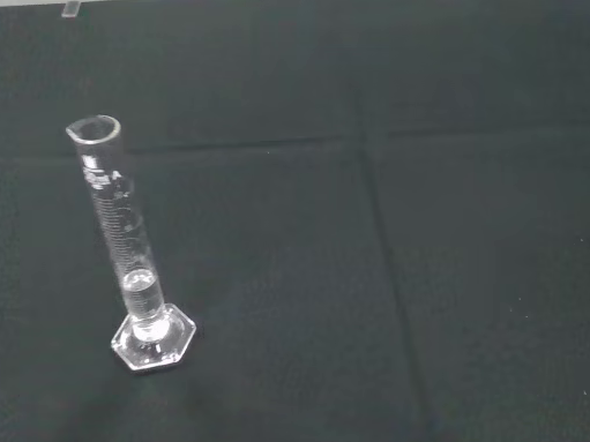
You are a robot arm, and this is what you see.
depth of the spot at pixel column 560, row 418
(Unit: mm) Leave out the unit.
480
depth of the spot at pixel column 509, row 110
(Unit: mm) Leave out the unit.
748
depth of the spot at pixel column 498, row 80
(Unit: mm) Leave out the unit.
791
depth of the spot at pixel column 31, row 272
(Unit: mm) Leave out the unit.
599
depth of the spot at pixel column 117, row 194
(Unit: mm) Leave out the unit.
430
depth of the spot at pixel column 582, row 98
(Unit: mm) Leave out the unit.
759
